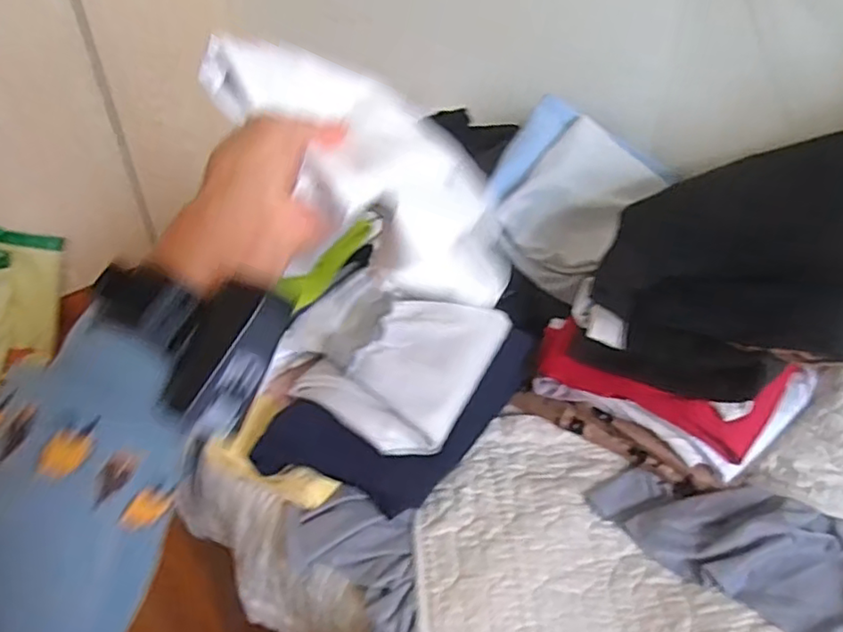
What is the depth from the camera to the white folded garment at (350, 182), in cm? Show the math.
Edge pixels: (211, 37), (494, 305)
True span across the line of sight ≈ 25.0 cm
Apparent span = sqrt((494 - 211)^2 + (305 - 37)^2) = 390 px
Focal length ≈ 620 px
Depth = focal length * true span / apparent span = 620 * 25.0 / 390 = 39.7 cm
